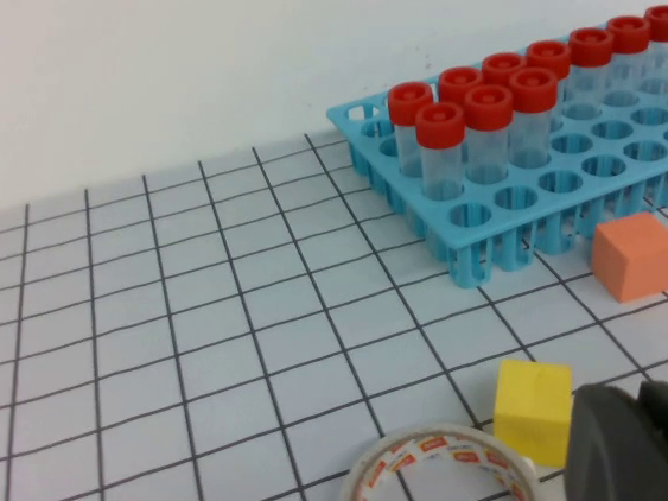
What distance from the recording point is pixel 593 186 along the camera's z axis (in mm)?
432

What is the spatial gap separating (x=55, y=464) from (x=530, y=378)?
0.246 m

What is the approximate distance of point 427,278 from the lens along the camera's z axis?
46.0 cm

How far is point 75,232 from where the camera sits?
0.553 m

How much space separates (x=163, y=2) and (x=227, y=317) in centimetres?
24.4

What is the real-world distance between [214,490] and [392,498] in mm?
87

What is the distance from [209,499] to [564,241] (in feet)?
0.871

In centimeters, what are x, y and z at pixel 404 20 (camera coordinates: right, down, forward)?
(5.9, -19.2, 60.6)

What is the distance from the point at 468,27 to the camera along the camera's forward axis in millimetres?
630

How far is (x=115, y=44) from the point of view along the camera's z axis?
1.778ft

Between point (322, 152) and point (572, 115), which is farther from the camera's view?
point (322, 152)

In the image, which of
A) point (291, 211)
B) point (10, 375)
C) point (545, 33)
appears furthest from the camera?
point (545, 33)

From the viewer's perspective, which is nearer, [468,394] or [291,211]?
[468,394]

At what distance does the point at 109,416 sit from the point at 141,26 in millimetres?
292

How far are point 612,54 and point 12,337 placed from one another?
432 millimetres

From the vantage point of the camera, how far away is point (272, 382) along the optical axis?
407 millimetres

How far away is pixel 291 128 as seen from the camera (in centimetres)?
62.8

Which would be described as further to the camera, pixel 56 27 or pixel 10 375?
pixel 56 27

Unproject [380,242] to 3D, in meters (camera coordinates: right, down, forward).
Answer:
(0.032, -0.005, 0.496)

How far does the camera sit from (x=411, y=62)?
2.069ft

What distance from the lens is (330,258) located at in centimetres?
49.0

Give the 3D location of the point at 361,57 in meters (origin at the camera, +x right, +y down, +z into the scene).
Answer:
(0.023, -0.163, 0.612)

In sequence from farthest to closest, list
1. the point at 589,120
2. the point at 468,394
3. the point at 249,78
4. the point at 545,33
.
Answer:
the point at 545,33 > the point at 249,78 > the point at 589,120 > the point at 468,394
